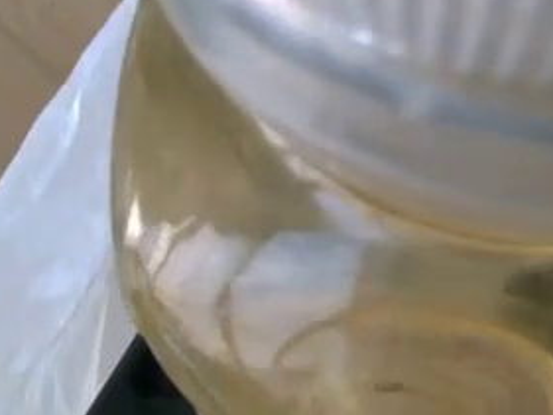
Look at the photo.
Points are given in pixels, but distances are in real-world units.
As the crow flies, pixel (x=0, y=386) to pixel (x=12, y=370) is 8mm.
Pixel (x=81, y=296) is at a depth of 250mm.
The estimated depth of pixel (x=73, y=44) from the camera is 617mm.
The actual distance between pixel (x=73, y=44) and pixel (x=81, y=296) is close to 423mm.
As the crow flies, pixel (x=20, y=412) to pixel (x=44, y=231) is 74mm.
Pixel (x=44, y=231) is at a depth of 244mm.
